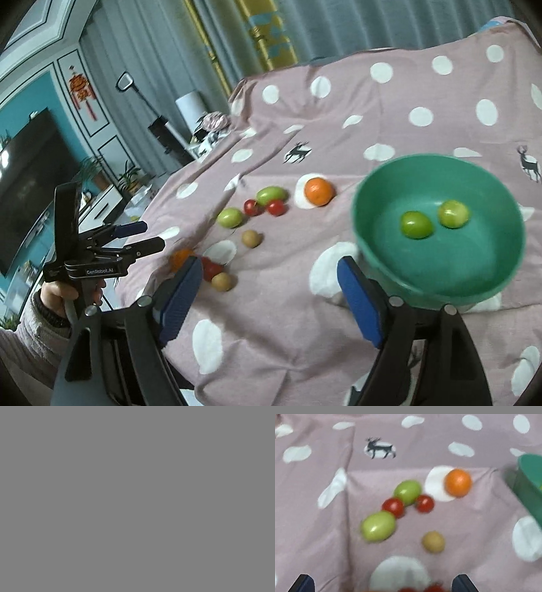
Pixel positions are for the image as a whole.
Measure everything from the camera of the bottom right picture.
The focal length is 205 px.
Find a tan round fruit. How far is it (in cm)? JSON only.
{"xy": [433, 541], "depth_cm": 24.3}
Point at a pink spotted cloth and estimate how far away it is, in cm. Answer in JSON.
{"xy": [319, 546], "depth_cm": 22.9}
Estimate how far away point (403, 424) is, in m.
0.547
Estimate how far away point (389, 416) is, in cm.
56.7
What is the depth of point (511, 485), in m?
0.325
